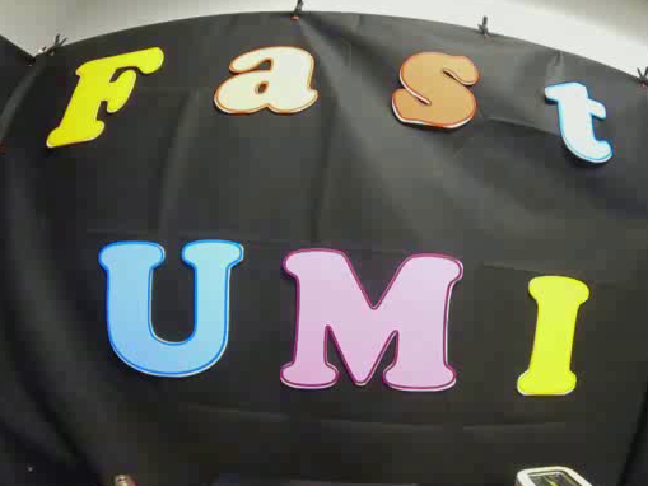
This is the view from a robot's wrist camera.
The camera's distance to the spot at (147, 225) comes out to 86.4 cm.
The range from the camera to the spot at (528, 279) is 82.5 cm.
The estimated depth of the spot at (349, 186) from the camera is 87.9 cm.
